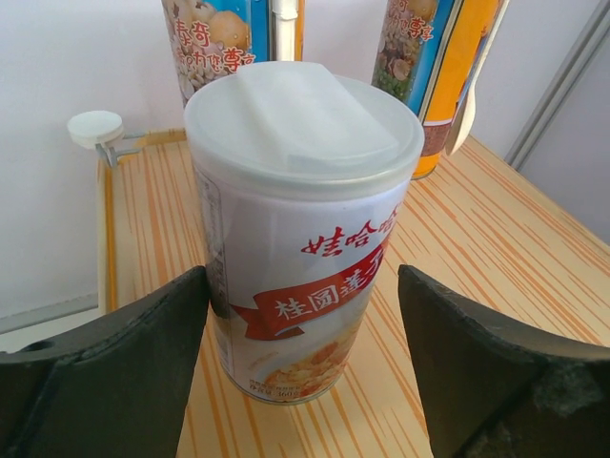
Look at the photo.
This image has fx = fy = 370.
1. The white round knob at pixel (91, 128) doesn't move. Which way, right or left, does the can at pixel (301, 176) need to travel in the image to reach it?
left
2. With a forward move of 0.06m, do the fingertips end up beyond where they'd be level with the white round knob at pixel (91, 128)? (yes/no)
no
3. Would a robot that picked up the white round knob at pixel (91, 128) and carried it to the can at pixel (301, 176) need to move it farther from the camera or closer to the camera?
closer
